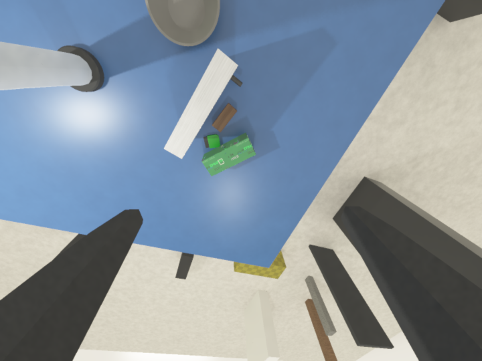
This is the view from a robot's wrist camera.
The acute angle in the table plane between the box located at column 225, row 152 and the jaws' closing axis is 26 deg.
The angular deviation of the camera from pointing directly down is 29 deg.
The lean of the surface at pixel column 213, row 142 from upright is 90 deg.
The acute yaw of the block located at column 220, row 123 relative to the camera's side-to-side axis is 50 deg.
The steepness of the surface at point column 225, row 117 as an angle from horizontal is 0 deg.
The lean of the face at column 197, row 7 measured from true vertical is 90 deg.
